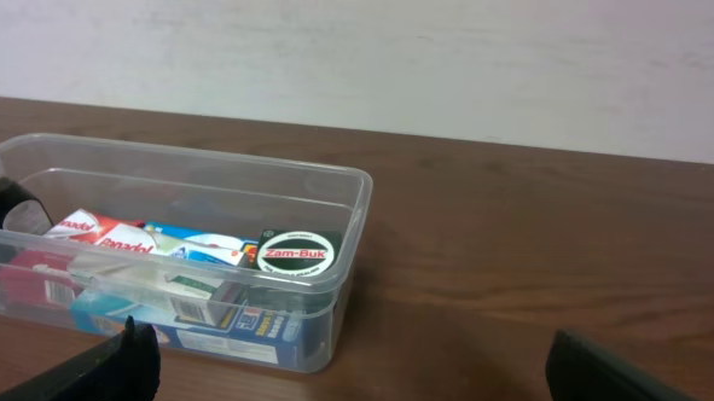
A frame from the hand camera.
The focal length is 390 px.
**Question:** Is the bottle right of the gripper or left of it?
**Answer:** left

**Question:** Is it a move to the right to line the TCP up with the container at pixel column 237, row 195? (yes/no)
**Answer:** no

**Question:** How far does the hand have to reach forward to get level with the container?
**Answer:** 25.2cm

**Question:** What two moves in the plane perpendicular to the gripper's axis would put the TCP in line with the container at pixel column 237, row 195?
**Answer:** left by 10.4cm, down by 5.7cm

